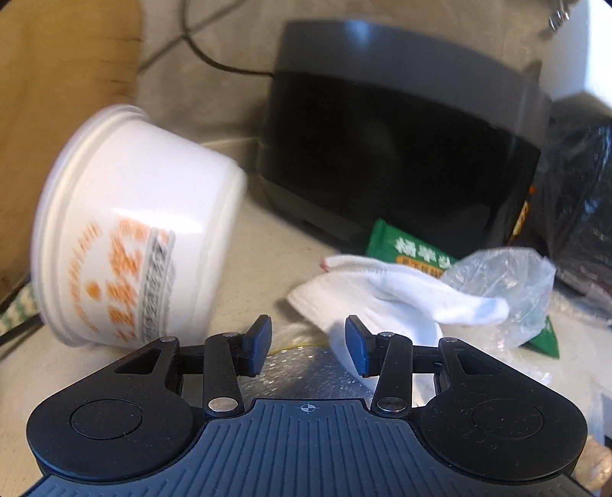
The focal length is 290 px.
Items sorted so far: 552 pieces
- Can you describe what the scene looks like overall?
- A dark two-fingered gripper reaches in from the bottom of the view toward a cluttered pale surface. Ahead of it are a tilted white container with orange print, a large black object, a crumpled white item, and some plastic and green packaging. A brownish panel stands at the left edge.
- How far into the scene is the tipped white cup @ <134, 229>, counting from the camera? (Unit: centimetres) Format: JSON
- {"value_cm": 9.1}
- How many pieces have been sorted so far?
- 552 pieces
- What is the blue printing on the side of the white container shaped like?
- The large printing on the white container is orange, not blue, and it looks like writing characters.
